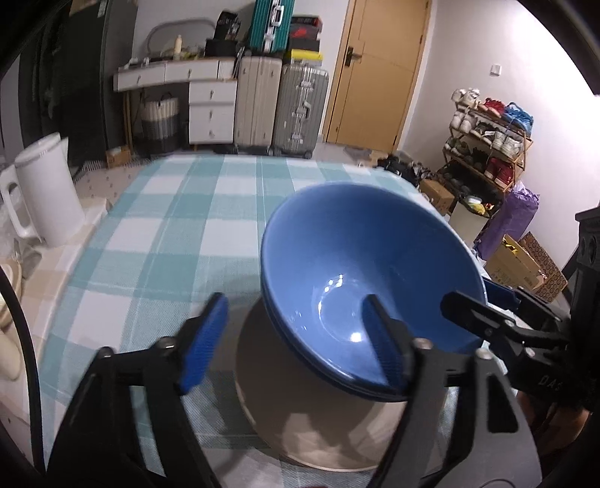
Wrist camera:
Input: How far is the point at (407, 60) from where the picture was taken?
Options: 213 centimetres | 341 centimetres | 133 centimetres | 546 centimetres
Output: 213 centimetres
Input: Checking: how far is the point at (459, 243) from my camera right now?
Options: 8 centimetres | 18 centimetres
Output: 18 centimetres
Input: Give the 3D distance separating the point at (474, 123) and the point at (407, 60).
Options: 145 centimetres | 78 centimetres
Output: 145 centimetres
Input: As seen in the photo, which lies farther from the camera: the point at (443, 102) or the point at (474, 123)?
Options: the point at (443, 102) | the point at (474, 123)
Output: the point at (443, 102)
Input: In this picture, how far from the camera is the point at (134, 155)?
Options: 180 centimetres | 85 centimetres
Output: 180 centimetres
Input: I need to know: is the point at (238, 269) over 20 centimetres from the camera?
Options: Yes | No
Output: Yes
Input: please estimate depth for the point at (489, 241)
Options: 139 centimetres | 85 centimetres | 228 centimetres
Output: 139 centimetres
